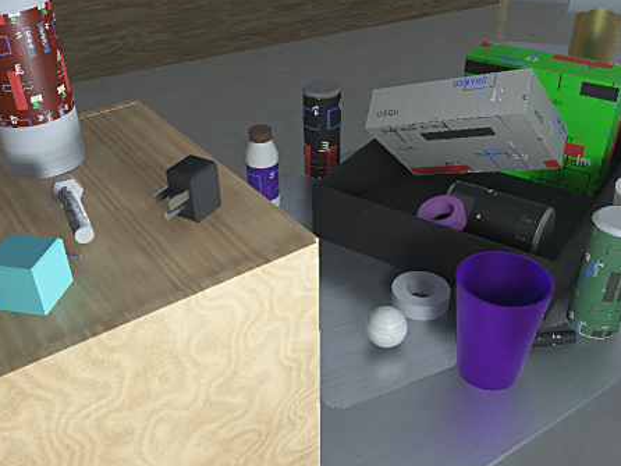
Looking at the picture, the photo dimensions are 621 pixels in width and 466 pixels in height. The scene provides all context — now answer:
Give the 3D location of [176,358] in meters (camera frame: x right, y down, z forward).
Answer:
(-0.076, 0.071, 0.384)

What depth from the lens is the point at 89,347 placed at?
0.344m

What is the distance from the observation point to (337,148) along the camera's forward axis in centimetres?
98.3

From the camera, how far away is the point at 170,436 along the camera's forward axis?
0.411 m

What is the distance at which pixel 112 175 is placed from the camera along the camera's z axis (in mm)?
483

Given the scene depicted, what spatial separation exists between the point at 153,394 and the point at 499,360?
1.184 ft

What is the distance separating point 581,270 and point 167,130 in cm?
43.1

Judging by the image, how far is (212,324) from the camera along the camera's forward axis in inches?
15.30

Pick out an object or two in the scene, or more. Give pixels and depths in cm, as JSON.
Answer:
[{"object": "box", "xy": [469, 124], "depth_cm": 82.3}, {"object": "cup", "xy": [494, 327], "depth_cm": 60.6}, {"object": "battery", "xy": [554, 338], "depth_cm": 70.4}]

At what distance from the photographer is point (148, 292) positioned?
37.3cm

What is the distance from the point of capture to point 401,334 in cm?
69.2

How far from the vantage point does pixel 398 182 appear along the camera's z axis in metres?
0.987

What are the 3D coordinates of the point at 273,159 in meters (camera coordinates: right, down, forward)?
(-0.049, -0.097, 0.900)
